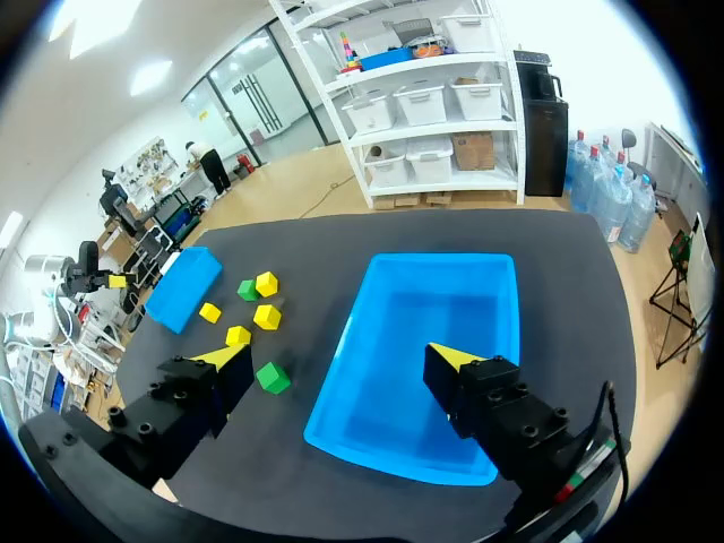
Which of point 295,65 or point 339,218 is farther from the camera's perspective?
point 295,65

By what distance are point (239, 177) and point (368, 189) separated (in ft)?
10.142

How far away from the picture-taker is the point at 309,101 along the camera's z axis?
2.688 m

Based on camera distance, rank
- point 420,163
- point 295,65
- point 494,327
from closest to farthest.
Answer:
point 494,327 → point 420,163 → point 295,65

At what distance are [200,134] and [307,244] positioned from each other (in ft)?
15.721

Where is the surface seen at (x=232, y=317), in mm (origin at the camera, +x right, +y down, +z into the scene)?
(-233, 106, 435)

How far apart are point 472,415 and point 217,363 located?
0.090 meters

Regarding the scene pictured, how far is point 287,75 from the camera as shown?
2.428 metres

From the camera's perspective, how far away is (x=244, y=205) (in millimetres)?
2883

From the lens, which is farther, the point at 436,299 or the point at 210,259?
the point at 210,259

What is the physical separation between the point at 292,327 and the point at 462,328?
25.0 cm

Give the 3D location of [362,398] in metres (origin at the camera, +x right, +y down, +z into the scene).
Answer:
(0.016, 0.155, 0.246)

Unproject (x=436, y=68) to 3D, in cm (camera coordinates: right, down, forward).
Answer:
(59.3, -132.9, 112.7)

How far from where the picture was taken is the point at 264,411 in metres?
0.278

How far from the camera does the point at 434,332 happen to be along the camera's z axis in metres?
0.270

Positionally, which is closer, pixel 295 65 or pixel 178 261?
pixel 178 261

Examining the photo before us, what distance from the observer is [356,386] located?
24.9cm

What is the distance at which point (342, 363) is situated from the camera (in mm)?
220

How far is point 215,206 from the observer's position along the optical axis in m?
3.517

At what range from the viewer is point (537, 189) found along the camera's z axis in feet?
3.756

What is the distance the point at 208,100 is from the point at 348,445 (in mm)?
4699

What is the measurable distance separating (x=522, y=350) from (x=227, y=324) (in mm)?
493

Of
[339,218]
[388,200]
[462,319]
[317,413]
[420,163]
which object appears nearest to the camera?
[317,413]
